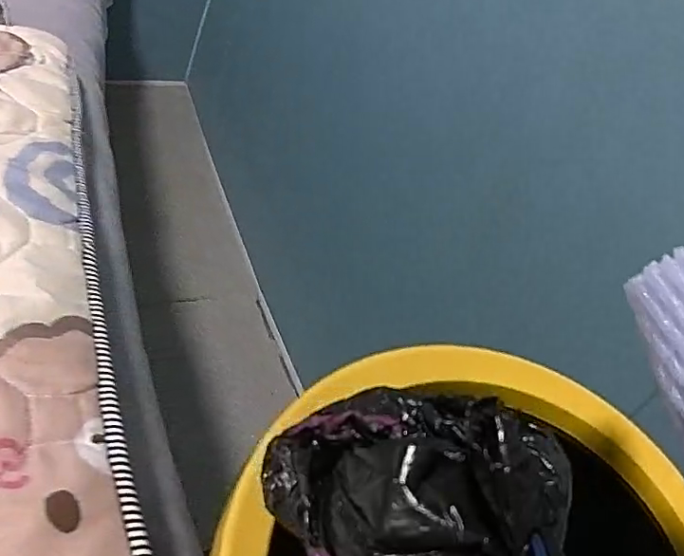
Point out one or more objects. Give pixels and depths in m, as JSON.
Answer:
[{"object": "crumpled black plastic bag", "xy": [420, 513], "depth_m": 0.096}, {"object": "yellow-rimmed bin", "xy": [235, 551], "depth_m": 0.180}]

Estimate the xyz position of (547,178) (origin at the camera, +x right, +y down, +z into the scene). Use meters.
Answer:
(0.175, -0.092, 0.487)

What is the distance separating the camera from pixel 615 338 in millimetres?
421

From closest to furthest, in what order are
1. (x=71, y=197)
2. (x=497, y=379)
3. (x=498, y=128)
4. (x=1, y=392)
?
(x=1, y=392) < (x=497, y=379) < (x=71, y=197) < (x=498, y=128)

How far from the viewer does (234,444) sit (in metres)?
0.830

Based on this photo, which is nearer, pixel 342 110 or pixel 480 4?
pixel 480 4

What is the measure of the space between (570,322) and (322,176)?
19.37 inches

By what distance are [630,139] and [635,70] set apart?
2.34 inches

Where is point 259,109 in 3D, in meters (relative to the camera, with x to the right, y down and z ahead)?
(-0.165, -0.329, 1.094)

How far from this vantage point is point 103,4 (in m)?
0.842

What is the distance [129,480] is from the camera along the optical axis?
229 mm

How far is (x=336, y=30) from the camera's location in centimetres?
82.9

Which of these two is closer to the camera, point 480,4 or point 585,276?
point 585,276

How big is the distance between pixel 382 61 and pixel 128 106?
0.968 m

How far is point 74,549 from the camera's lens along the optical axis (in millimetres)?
188

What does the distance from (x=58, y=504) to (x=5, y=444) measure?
37mm

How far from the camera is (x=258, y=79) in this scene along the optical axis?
1101 millimetres

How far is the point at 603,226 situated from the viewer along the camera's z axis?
1.423 ft
